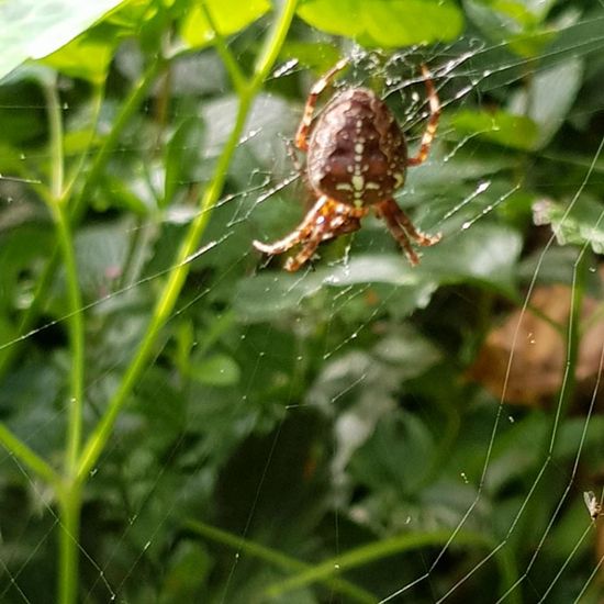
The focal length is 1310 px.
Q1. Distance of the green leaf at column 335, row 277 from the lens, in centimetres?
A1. I'd say 23.3 centimetres.

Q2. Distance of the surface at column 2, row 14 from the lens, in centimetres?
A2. I'd say 17.1 centimetres.

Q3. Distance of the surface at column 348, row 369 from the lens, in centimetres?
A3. I'd say 25.2 centimetres.

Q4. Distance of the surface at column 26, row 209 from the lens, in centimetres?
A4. I'd say 25.0 centimetres.

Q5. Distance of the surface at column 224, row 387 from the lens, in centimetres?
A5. I'd say 24.7 centimetres.

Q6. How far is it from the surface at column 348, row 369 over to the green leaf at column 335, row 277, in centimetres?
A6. About 2.6 centimetres.

